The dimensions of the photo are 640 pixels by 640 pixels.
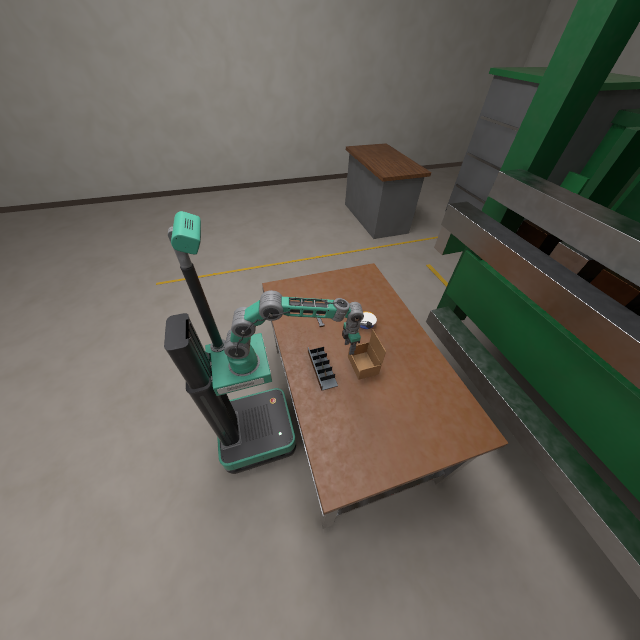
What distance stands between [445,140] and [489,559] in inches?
284.16

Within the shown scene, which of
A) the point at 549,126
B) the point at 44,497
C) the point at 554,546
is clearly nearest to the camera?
the point at 549,126

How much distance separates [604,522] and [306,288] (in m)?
2.061

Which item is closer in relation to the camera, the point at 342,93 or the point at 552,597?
the point at 552,597

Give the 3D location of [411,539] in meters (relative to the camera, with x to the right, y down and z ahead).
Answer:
(0.579, 1.388, 1.761)

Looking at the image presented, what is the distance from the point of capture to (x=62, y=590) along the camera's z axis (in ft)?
5.166

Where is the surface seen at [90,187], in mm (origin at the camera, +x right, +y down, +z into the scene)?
(-3968, -2291, 4815)

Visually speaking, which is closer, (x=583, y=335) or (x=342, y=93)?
(x=583, y=335)

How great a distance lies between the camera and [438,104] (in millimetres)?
5571

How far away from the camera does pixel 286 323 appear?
1.888 meters

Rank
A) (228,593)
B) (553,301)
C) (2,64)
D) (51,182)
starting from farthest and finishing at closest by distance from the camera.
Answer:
(51,182) → (2,64) → (228,593) → (553,301)

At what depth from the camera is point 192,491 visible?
191.6 cm

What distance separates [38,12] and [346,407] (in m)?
5.900

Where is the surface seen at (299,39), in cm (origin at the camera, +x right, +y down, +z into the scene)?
(-31.6, -432.9, 429.8)

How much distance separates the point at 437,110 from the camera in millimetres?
5646

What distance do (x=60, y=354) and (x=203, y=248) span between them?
6.638 ft

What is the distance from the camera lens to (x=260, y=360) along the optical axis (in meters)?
1.483

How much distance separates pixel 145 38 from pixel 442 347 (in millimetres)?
5607

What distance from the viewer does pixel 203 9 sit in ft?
12.473

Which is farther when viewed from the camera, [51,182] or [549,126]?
[51,182]

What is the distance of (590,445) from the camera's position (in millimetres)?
1554

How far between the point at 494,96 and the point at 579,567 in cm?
483.1

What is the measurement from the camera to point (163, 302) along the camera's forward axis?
3.172 meters
